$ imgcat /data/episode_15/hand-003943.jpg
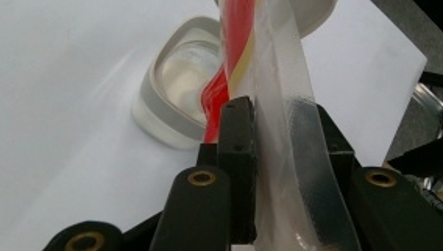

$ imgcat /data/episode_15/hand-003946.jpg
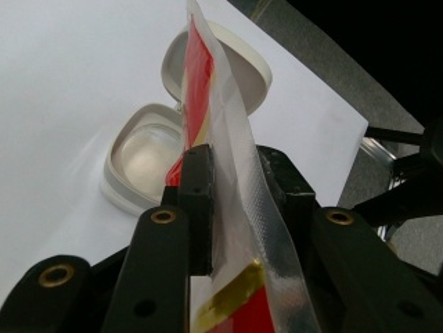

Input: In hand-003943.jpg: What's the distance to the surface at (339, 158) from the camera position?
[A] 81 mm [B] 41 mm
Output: [A]
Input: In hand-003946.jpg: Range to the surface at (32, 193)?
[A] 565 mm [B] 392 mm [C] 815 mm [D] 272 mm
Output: [D]
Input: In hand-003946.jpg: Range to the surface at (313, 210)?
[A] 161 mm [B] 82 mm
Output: [B]
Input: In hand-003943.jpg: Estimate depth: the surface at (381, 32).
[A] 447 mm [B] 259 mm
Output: [A]
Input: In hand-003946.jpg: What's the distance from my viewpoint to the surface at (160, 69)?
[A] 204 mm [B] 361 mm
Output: [B]
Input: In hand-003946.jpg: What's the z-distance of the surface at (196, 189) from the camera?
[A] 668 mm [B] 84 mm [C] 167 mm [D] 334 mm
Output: [B]
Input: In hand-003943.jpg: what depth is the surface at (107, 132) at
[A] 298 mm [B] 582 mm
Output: [A]
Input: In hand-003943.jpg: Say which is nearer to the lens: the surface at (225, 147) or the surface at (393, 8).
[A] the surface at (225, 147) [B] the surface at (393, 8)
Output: [A]
